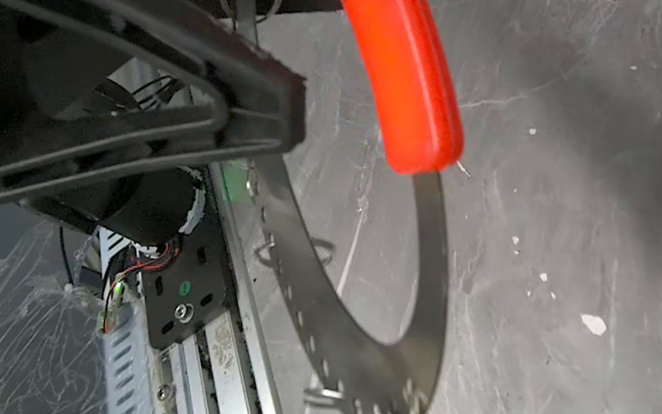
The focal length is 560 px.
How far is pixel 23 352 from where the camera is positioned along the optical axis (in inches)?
20.43

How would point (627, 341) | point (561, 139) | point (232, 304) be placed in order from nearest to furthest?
point (627, 341), point (561, 139), point (232, 304)

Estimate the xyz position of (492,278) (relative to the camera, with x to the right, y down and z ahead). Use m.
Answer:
(0.098, 0.039, 0.330)

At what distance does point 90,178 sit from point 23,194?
0.014 m

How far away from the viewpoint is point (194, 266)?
44.7cm

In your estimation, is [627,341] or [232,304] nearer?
[627,341]

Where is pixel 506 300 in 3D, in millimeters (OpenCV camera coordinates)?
(103, 50, 320)

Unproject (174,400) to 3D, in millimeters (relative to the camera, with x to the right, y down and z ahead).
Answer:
(-101, 120, 419)

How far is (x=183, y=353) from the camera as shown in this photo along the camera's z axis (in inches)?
17.02

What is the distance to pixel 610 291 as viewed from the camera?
0.957 ft

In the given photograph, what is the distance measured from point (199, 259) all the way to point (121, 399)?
0.103 metres

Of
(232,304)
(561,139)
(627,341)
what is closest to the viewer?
(627,341)

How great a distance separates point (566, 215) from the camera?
318 millimetres

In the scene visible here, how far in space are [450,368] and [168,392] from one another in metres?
0.201

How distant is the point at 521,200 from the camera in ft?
1.103

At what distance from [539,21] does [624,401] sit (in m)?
0.238

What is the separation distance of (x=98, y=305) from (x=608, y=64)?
0.423m

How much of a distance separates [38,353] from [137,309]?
101 mm

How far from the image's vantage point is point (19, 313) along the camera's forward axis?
0.542m

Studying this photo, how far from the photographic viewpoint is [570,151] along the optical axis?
1.082 ft

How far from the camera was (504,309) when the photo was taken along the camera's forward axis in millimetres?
320

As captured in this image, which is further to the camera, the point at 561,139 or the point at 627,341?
the point at 561,139
